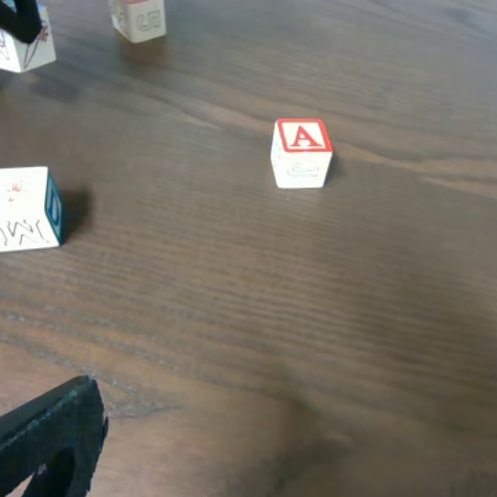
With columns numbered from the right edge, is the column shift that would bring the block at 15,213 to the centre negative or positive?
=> negative
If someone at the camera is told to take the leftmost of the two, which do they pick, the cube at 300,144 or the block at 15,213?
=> the block
